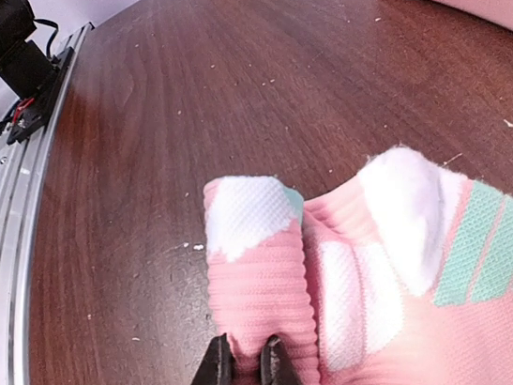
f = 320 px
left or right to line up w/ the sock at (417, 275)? Right.
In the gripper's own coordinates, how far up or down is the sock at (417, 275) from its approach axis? Up: 25 mm.
